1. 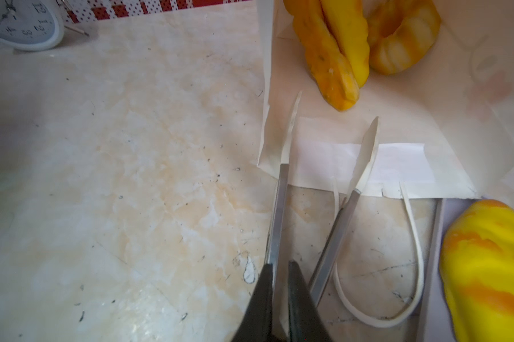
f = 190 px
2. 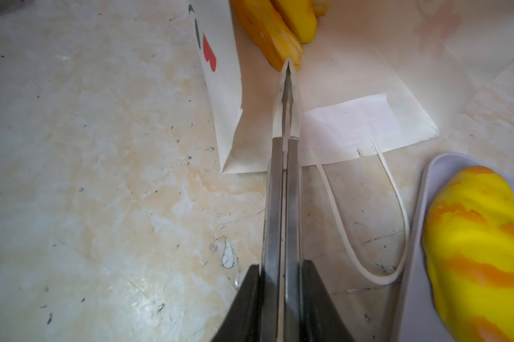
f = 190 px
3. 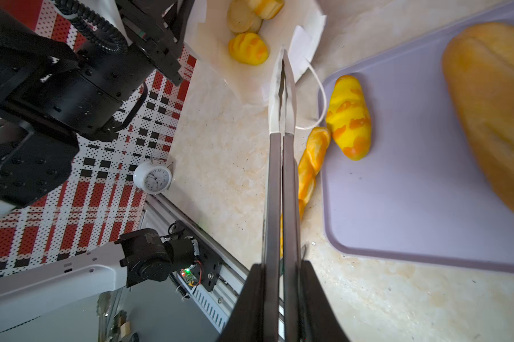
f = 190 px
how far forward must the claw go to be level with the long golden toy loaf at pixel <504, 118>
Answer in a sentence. Along the tool axis, the long golden toy loaf at pixel <504, 118> sits beyond the tool tip by 11.0 centimetres.
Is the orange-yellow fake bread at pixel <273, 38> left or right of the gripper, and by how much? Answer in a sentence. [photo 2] The lateral offset of the orange-yellow fake bread at pixel <273, 38> from the gripper fingertips is 0.2 centimetres to the left.
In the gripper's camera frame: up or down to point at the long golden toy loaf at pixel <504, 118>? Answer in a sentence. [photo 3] From the wrist cam's viewpoint, getting the tool on the long golden toy loaf at pixel <504, 118> means going up.
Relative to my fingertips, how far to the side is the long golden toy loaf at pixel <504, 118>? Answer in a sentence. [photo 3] The arm's lateral step to align the jaws with the long golden toy loaf at pixel <504, 118> is 20.7 centimetres to the right.
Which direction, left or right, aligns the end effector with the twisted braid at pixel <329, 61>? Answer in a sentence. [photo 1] The lateral correction needed for the twisted braid at pixel <329, 61> is to the right.
